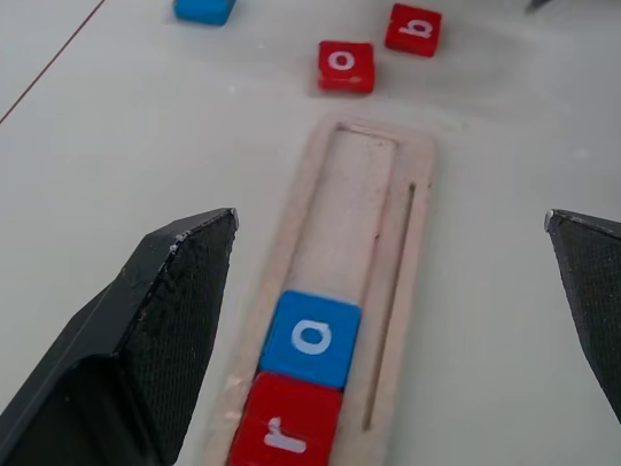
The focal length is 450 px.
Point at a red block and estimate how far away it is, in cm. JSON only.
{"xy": [413, 30], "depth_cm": 25.8}
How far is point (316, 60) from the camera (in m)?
0.250
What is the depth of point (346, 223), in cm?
19.3
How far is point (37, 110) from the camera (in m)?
0.220
